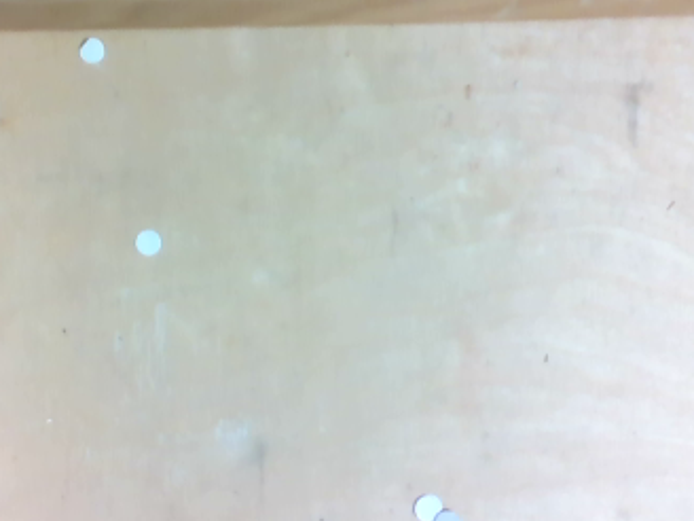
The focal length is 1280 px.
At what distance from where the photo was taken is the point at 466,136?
39.0 cm

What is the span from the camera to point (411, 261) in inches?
15.34

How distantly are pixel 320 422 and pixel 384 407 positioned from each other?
20mm

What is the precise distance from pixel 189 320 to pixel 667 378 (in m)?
0.144

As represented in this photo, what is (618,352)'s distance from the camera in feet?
1.297

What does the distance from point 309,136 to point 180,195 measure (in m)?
0.043

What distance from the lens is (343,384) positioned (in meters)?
0.388

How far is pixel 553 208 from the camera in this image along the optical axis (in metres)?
0.393

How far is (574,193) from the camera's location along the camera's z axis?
0.394 meters

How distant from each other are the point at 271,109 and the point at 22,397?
11.5 centimetres

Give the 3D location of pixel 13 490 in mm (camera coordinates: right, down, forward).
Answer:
(-99, 69, 379)

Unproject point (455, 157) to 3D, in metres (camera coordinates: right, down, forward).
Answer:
(0.033, -0.031, 0.390)

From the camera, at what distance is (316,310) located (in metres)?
0.387

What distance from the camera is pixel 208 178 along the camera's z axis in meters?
0.384

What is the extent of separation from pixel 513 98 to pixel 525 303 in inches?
2.43

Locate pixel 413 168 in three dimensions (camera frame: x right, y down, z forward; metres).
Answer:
(0.020, -0.028, 0.389)

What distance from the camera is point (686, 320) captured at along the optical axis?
1.302ft

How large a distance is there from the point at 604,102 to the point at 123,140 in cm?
14.5
